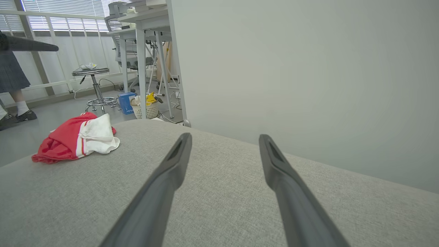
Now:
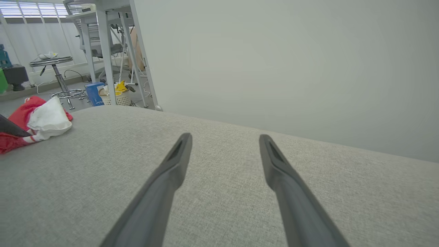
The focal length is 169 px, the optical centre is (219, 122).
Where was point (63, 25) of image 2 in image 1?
[102, 39]
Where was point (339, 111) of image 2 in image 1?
[380, 140]
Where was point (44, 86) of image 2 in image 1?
[81, 93]
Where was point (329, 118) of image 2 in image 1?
[368, 146]
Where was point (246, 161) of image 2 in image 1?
hidden
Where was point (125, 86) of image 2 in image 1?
[154, 97]
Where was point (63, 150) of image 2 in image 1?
[112, 164]
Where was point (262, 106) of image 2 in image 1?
[294, 129]
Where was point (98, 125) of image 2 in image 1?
[140, 141]
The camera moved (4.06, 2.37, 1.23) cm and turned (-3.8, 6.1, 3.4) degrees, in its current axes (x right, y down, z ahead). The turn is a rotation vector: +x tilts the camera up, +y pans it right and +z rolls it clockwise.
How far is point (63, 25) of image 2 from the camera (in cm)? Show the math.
In image 1: (102, 39)
Lens distortion: too large to triangulate
Estimated depth ≈ 232.5 cm
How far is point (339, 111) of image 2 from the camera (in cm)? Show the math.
In image 1: (380, 140)
Lens distortion: too large to triangulate
Estimated depth ≈ 43.2 cm
